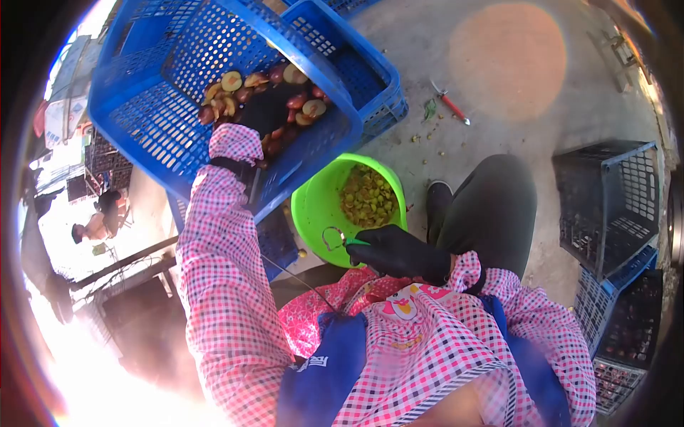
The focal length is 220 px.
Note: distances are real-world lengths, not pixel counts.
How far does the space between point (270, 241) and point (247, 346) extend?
2.053 ft

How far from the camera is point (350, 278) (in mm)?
497

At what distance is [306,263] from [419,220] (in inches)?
19.20

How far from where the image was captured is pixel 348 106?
270 mm

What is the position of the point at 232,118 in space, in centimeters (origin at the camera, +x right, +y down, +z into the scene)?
(-32.6, -27.4, 48.4)

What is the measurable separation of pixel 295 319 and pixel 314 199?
32.0 cm

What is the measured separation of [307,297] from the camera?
50.5cm

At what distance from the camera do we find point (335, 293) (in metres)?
0.474

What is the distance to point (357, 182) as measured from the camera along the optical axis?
0.702 meters

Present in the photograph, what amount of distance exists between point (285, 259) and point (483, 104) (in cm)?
89.5

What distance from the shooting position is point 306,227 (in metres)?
0.569

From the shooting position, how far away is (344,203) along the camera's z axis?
0.729 meters

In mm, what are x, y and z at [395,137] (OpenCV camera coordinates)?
(136, -257, 645)

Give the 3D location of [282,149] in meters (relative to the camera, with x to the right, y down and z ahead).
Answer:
(-0.173, -0.175, 0.508)

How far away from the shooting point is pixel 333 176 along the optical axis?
0.680 m

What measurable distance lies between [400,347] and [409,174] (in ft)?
1.806

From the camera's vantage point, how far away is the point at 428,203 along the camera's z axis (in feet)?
2.074
